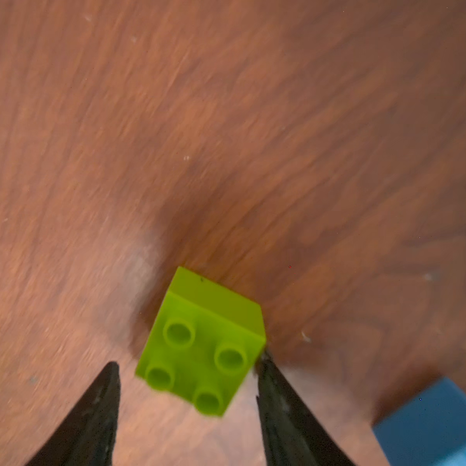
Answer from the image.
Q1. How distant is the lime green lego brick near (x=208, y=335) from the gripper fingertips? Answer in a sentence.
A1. The gap from the gripper tips to the lime green lego brick near (x=208, y=335) is around 30 millimetres.

